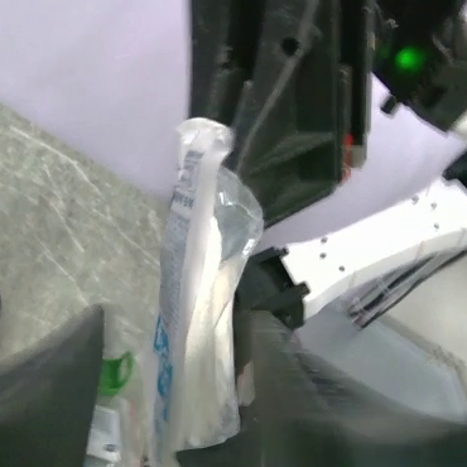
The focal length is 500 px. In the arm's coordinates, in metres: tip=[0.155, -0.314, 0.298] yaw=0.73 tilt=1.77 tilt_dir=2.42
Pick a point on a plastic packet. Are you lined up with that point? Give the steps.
Plastic packet: pixel (213, 229)
Going straight down, the gripper lands at: (176, 319)
Offset right in the image: about -0.010 m, after correcting for the viewing angle (in raw pixels, the point is right of the landing spot)
Offset up in the image: about -0.005 m, after correcting for the viewing angle (in raw pixels, the point is above the landing spot)
Image right, in the arm's axes = (cos(yaw), sin(yaw)) = (cos(0.73), sin(0.73)) = (0.745, 0.667)
Image up, in the arm's axes = (-sin(yaw), cos(yaw)) = (-0.667, 0.745)
Move = offset right * image right + offset up * image up = -0.010 * (0.745, 0.667) + (-0.005) * (-0.667, 0.745) = (-0.004, -0.010) m
New position = tip + move = (0.155, -0.314) + (-0.004, -0.010) = (0.151, -0.324) m
Distance to move = sqrt((-0.004)^2 + (-0.010)^2) = 0.011 m
Lined up (within 0.02 m)? 0.011 < 0.02, so yes
